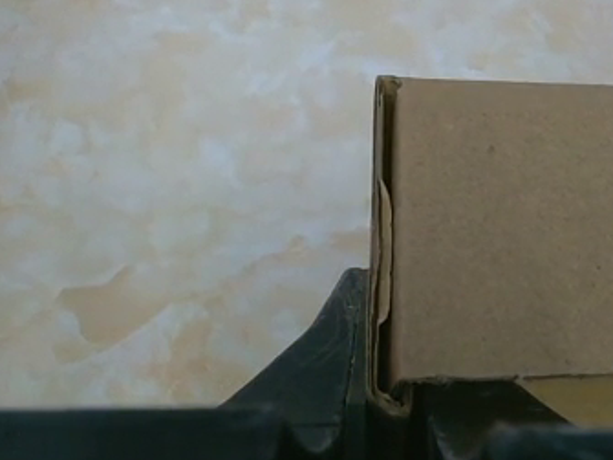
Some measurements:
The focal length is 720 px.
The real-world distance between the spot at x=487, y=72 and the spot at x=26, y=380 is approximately 245 mm.
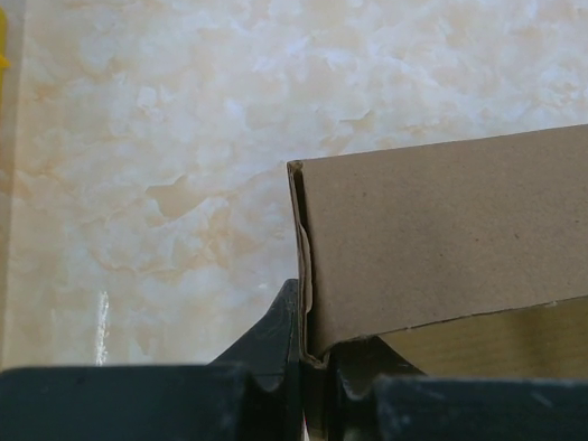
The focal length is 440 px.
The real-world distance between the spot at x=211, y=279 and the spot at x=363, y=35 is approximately 221 mm.
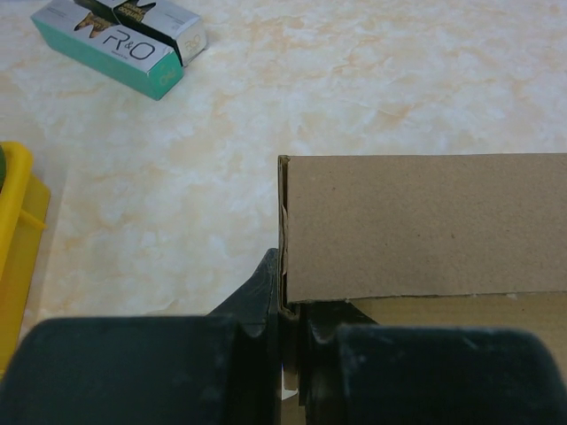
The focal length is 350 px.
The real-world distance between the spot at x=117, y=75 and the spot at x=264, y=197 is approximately 238 mm.
